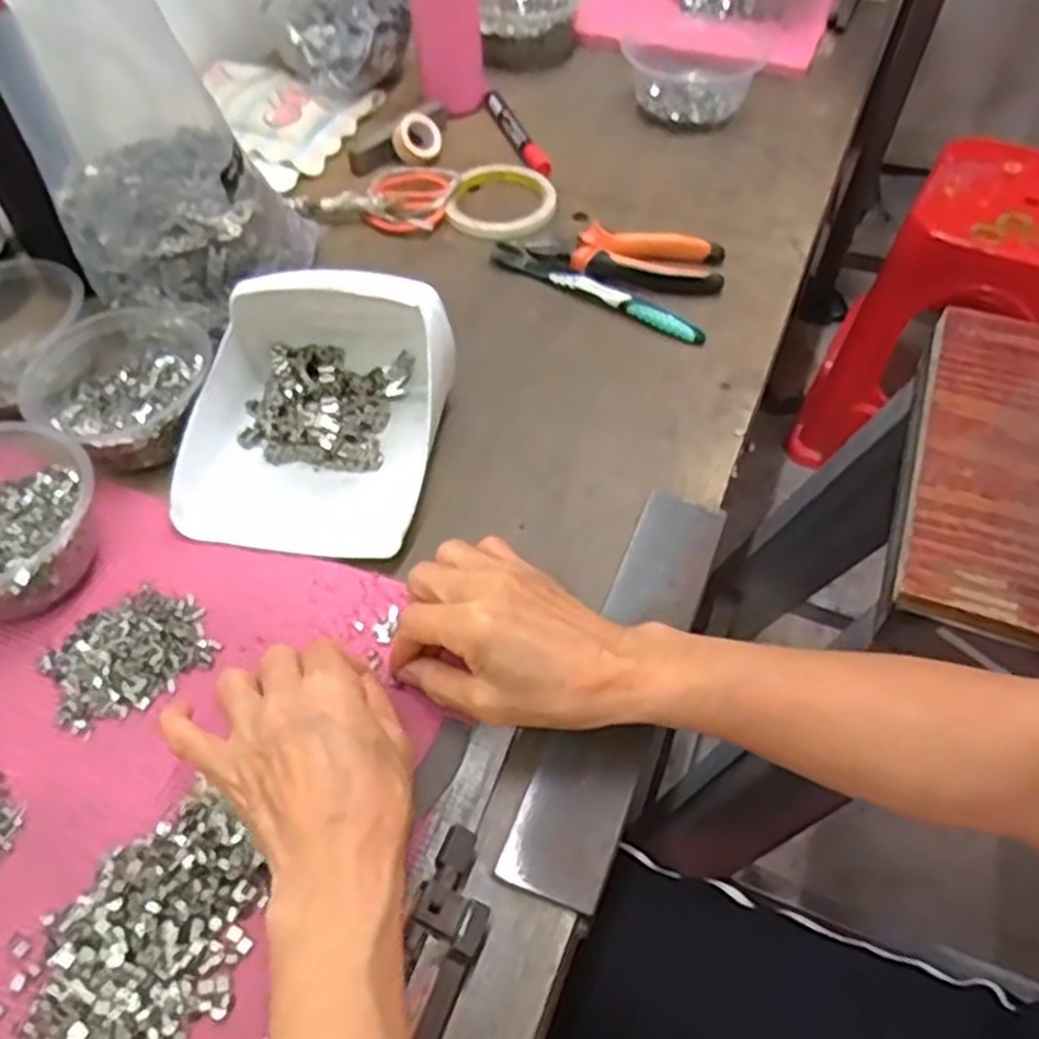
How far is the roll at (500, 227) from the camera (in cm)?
71.9
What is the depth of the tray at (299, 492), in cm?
52.1
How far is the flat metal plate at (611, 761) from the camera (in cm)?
45.5
